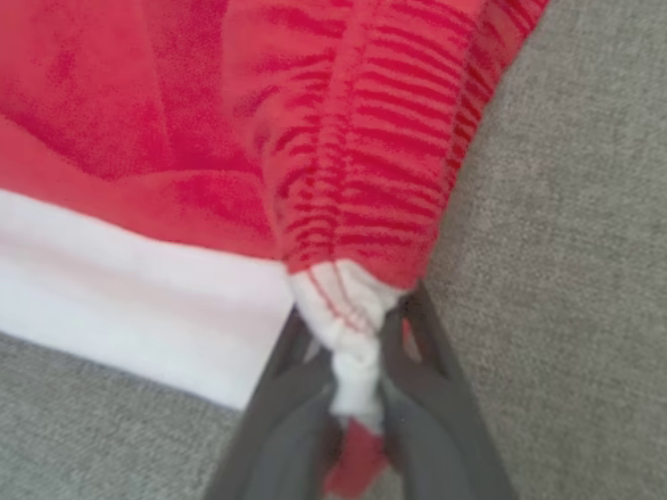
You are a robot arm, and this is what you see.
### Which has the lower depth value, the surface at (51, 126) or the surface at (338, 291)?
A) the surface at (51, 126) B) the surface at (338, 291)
B)

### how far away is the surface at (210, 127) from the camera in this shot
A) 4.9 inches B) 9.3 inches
A)

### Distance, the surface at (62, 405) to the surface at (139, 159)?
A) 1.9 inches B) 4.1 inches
A)

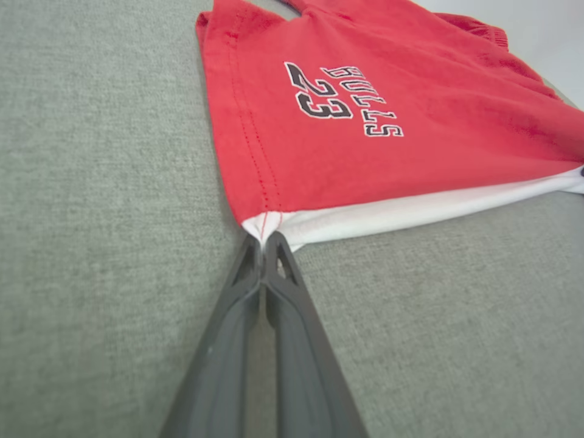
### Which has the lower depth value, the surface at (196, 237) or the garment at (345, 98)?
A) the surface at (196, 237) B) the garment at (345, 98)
A)

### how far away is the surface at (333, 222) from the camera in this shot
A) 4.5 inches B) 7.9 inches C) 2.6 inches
A)

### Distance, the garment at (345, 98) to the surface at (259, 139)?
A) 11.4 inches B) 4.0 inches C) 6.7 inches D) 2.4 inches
D)

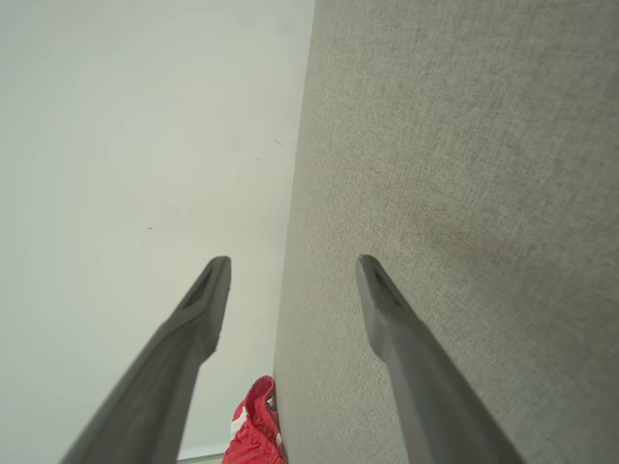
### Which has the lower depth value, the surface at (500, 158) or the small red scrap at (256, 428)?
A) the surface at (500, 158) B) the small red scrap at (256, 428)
A)

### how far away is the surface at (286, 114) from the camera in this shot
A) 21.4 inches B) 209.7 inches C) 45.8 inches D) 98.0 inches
A)

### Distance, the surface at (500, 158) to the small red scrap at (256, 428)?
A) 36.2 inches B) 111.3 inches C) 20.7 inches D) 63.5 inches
C)

